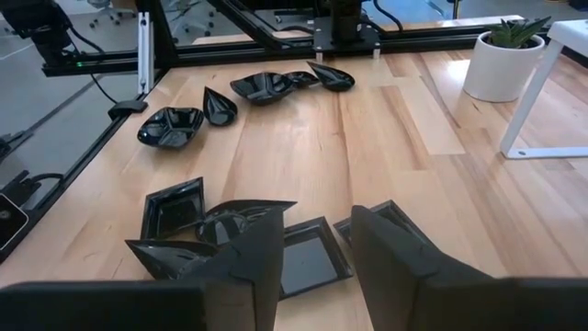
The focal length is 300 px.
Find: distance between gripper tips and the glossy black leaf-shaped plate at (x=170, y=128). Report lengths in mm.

348 millimetres

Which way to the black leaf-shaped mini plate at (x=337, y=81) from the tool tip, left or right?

right

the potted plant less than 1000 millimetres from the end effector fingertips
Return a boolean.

true

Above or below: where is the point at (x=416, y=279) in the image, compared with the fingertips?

below

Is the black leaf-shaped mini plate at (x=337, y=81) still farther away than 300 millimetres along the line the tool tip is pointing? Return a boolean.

true

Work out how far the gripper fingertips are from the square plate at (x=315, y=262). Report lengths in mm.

153 millimetres

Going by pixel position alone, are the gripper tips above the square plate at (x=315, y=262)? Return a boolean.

true

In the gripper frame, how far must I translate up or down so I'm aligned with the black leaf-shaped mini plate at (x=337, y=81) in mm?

up: 17 millimetres

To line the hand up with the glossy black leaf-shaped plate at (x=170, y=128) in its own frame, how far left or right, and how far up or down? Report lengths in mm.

left: 175 millimetres and down: 36 millimetres

